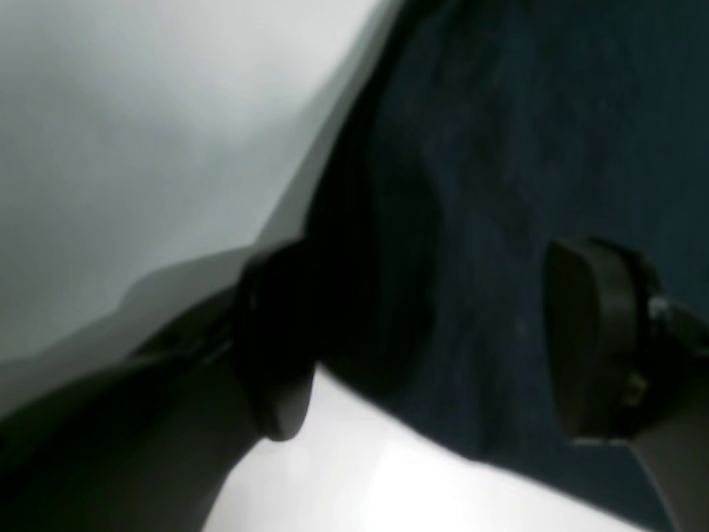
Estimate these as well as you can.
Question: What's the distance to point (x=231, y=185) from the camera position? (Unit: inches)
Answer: ~4.9 in

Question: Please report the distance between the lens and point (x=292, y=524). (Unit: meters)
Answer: ~0.121 m

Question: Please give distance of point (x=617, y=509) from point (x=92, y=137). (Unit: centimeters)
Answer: ~19.8 cm

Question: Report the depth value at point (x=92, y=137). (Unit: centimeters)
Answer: ~11.4 cm

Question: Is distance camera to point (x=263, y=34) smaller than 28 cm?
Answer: Yes

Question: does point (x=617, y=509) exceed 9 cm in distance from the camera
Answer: Yes

